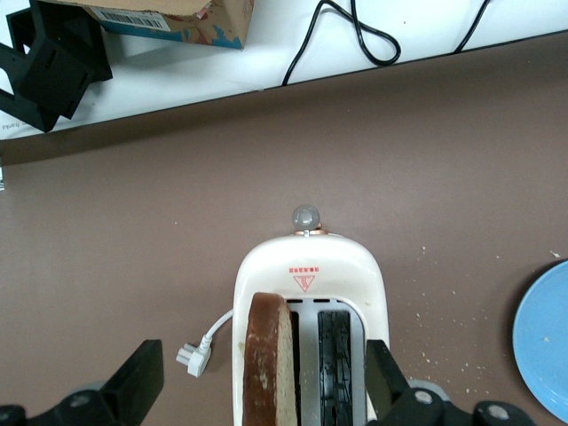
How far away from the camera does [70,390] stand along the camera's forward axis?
460mm

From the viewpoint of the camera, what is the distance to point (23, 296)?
0.47 meters

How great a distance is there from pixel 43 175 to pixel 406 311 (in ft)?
1.73

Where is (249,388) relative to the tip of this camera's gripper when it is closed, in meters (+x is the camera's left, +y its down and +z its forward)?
(0.010, 0.032, 0.023)

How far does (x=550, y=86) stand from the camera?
42.5 centimetres

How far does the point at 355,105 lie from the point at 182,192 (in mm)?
257

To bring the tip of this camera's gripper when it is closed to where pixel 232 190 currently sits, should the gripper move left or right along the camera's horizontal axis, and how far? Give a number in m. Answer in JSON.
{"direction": "left", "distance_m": 0.062}

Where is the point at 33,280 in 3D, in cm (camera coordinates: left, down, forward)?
(35.4, 8.9, 47.5)

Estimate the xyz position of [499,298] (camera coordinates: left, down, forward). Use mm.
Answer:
(-258, 99, 415)

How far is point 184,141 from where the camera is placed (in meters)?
0.47

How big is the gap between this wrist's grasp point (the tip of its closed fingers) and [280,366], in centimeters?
4.9

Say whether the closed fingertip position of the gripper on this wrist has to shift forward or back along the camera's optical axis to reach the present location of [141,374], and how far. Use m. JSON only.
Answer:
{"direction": "back", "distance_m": 0.036}

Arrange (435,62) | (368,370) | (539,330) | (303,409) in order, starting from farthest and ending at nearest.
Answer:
(435,62), (539,330), (303,409), (368,370)

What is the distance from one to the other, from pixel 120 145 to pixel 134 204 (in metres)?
0.09

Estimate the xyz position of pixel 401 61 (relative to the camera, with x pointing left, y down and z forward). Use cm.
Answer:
(-15.1, -20.4, 45.0)

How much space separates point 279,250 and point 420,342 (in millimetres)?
253

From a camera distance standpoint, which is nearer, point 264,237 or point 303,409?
point 303,409

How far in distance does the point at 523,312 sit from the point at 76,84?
24.10 inches

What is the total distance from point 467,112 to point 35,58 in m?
0.52

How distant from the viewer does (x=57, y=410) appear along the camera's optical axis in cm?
10.0

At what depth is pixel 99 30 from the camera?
49.0cm

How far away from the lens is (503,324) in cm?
41.3

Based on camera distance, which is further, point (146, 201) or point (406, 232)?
point (146, 201)

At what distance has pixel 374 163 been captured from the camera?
441 mm

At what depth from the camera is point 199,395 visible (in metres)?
0.44

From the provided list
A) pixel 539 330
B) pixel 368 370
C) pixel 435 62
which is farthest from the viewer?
pixel 435 62
